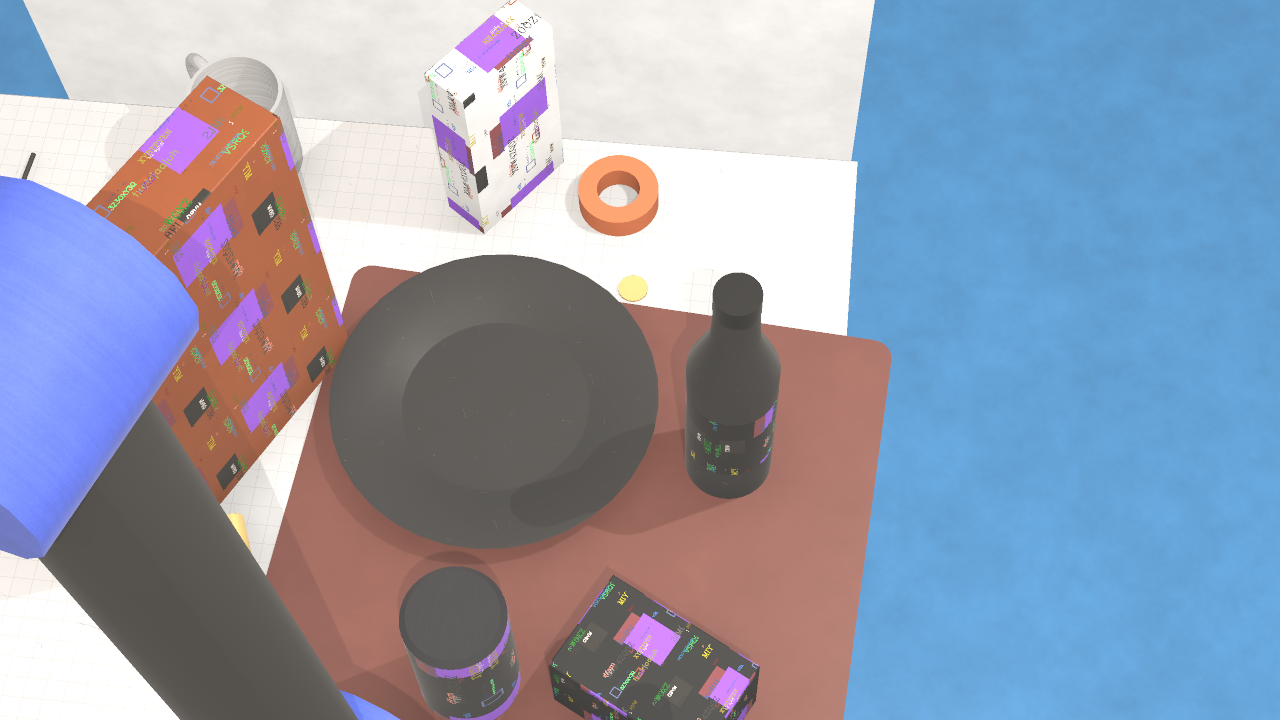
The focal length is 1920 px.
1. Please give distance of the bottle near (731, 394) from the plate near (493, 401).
roughly 0.23 m
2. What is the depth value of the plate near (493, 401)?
roughly 1.36 m
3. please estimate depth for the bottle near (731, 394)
roughly 1.20 m
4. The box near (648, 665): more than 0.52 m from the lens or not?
yes
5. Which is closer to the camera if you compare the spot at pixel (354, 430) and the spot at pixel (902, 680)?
the spot at pixel (354, 430)
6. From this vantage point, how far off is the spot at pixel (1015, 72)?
roughly 2.41 m
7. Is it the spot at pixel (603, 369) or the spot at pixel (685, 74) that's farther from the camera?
the spot at pixel (685, 74)
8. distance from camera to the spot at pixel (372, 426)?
roughly 1.34 m
